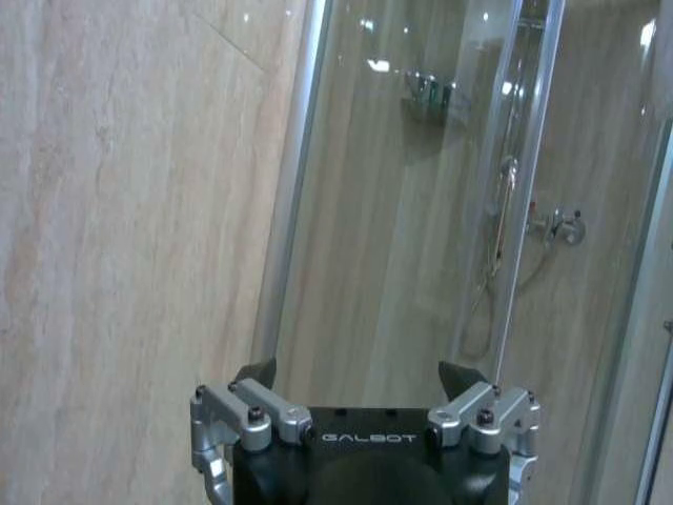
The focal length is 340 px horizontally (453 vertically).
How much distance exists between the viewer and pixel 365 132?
684 millimetres

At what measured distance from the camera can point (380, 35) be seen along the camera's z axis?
679 mm

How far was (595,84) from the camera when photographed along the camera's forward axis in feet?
3.943

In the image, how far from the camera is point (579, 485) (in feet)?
3.711

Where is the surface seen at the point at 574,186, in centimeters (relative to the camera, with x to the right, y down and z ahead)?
(84.1, -18.3, 122.0)

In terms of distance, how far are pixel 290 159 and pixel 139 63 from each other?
1.027 feet

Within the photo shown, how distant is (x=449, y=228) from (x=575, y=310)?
0.886 metres

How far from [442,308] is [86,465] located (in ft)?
1.878

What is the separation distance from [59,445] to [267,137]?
1.578 ft

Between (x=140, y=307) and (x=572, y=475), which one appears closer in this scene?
(x=140, y=307)

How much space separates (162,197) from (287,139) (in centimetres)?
28.5

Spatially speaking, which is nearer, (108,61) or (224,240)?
(108,61)

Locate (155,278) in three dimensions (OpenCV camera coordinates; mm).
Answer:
(-279, 26, 511)

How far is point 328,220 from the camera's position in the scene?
0.707 metres

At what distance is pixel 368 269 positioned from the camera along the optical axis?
67.1 centimetres

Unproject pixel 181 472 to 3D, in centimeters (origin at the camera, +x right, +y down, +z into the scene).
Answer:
(-29.3, 30.1, 62.3)

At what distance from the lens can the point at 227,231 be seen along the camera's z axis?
619 millimetres

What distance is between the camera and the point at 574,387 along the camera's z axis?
1185 mm

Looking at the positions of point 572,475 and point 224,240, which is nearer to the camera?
point 224,240

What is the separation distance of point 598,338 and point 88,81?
145.5cm

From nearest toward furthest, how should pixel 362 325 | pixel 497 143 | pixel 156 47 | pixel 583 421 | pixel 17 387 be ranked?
pixel 17 387 < pixel 156 47 < pixel 497 143 < pixel 362 325 < pixel 583 421

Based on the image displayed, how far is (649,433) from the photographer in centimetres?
77.5

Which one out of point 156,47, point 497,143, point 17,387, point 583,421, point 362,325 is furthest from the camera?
point 583,421
